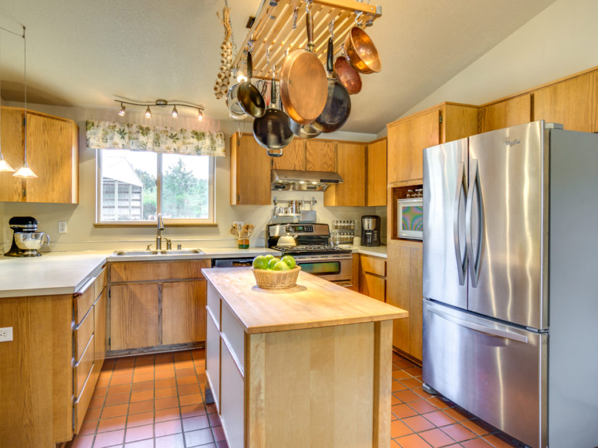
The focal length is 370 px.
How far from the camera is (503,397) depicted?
210 cm

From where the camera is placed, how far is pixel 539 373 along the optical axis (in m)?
1.92

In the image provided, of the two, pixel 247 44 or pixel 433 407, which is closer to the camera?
pixel 247 44

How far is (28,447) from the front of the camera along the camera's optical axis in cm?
187

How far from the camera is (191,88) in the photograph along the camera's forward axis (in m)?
3.47

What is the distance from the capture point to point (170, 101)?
370 cm

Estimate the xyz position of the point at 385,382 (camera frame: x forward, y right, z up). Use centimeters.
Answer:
(155, 36, -66)

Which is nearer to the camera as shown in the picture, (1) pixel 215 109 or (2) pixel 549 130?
(2) pixel 549 130

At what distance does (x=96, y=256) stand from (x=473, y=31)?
3.71m

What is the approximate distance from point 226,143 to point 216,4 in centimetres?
184

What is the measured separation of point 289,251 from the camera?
3.97 m

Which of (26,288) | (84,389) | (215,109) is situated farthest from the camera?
(215,109)

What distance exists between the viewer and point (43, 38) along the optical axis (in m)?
2.65

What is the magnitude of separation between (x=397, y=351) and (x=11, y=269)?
313 cm

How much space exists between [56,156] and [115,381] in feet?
6.56

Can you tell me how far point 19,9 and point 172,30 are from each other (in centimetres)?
92

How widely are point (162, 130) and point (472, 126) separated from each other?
9.78ft

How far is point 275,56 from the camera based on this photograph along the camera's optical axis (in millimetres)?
2108

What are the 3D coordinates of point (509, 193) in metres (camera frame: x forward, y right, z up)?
(2.07, 1.18, 0.17)

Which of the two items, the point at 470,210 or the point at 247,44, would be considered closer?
the point at 247,44

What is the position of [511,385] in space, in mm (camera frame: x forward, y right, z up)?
(2056, 1180, -896)

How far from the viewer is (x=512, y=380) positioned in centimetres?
205

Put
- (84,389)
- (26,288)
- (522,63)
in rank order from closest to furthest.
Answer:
(26,288)
(84,389)
(522,63)
